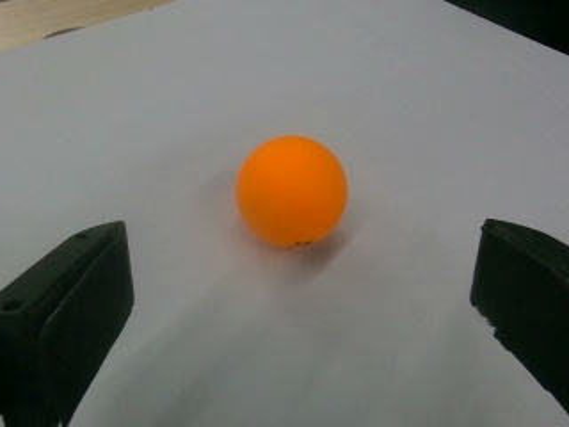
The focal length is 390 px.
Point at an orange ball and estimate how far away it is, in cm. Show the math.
Pixel: (290, 178)
Edges: (237, 191), (347, 191)
Size in the image = 347 − 237 = 110 px
Physical size ≈ 3.8 cm
Distance from the camera = focal length × physical size ÷ size in the image = 390 × 3.8 ÷ 110 = 13.5 cm
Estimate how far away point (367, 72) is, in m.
0.236
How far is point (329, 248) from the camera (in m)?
0.153
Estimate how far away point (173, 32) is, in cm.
23.9
